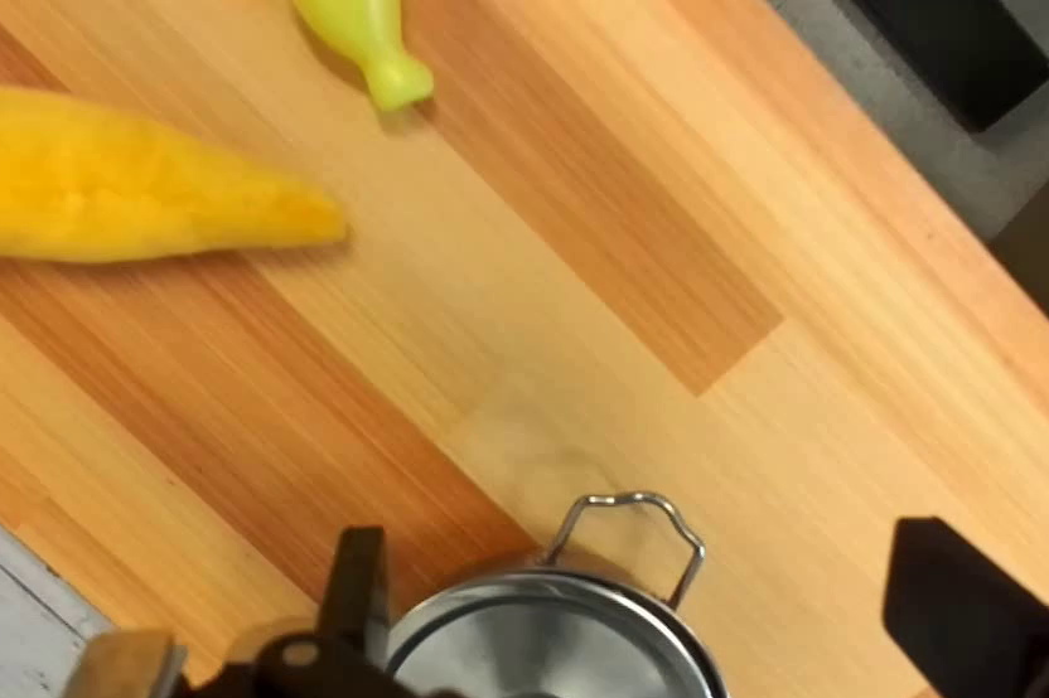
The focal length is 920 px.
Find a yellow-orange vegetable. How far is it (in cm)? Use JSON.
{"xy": [44, 174], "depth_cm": 21.7}
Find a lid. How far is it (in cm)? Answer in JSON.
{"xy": [565, 650], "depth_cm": 24.6}
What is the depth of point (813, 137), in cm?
23.8
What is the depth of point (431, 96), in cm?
24.1
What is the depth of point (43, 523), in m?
0.277
